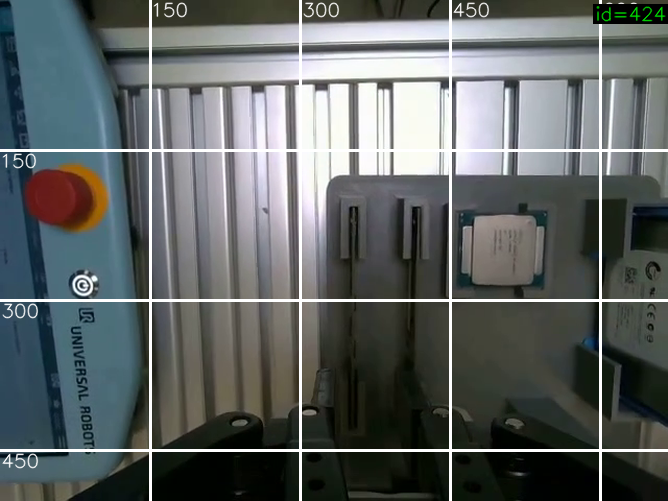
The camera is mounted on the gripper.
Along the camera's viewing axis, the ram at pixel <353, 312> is 260 millimetres out.
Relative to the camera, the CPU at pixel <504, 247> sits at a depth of 245 millimetres.
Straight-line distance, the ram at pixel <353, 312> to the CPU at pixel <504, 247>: 100 millimetres.
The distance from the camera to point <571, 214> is 255 millimetres.
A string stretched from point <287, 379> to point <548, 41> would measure 274 millimetres.
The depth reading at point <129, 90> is 265 millimetres.
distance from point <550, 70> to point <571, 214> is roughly 91 millimetres
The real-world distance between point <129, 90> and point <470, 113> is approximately 220 millimetres.
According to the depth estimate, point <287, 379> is 280 millimetres from the camera.
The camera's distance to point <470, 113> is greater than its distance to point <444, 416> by 154 millimetres.
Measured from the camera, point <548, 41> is 252 millimetres away.
